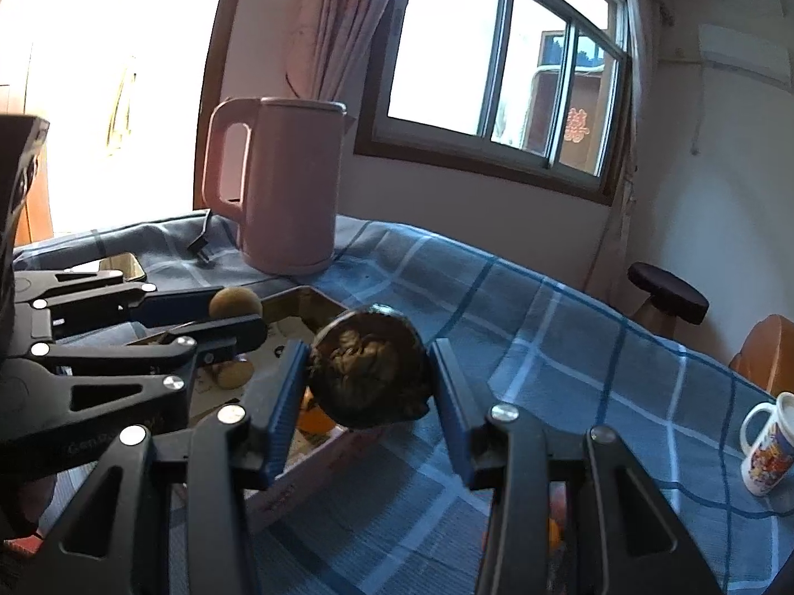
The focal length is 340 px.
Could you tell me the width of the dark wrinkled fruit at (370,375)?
About 3.9cm.

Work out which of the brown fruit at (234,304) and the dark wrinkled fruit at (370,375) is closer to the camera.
The dark wrinkled fruit.

